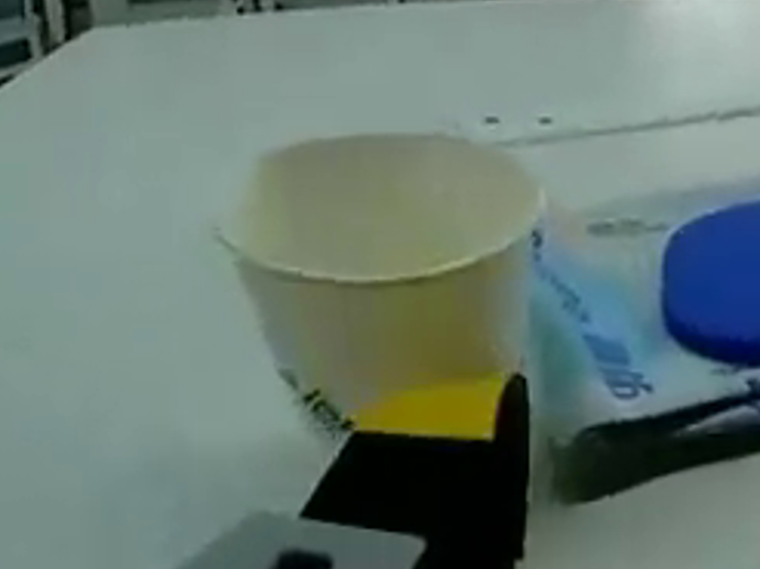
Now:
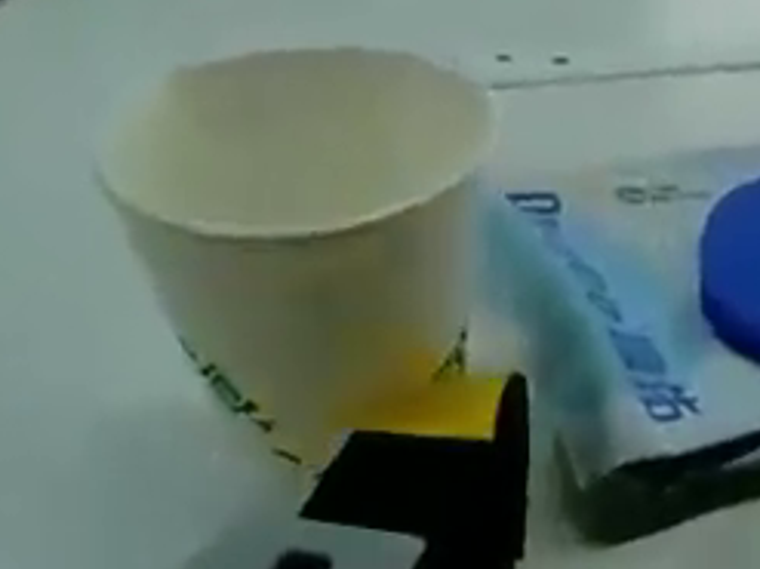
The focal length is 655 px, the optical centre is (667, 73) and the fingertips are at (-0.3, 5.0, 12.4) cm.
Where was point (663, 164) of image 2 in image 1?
[631, 204]
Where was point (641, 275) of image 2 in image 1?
[612, 291]
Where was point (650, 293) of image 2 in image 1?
[619, 305]
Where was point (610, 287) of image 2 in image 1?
[583, 300]
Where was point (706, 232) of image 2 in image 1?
[666, 256]
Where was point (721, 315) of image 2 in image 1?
[679, 321]
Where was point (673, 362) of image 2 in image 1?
[636, 356]
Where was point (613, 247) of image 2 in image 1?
[588, 271]
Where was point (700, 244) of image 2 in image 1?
[662, 266]
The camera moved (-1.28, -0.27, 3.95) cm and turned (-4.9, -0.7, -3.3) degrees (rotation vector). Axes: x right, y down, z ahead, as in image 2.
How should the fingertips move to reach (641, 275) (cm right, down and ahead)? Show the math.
In image 1: (612, 291)
Lens distortion: too large to triangulate
Depth ≈ 18.4 cm
Right of the camera ≈ -0.8 cm
Down from the camera ≈ 5.9 cm
From the fingertips = (right, down, depth) - fingertips = (-0.8, 5.9, 18.4) - (-0.3, 5.0, 12.4) = (-0.5, 0.9, 6.0) cm
Between the fingers? no
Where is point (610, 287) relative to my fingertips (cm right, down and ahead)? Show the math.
In image 1: (583, 300)
Lens distortion: too large to triangulate
Depth ≈ 17.1 cm
Right of the camera ≈ -1.5 cm
Down from the camera ≈ 5.8 cm
From the fingertips = (right, down, depth) - fingertips = (-1.5, 5.8, 17.1) - (-0.3, 5.0, 12.4) = (-1.2, 0.8, 4.7) cm
Between the fingers? no
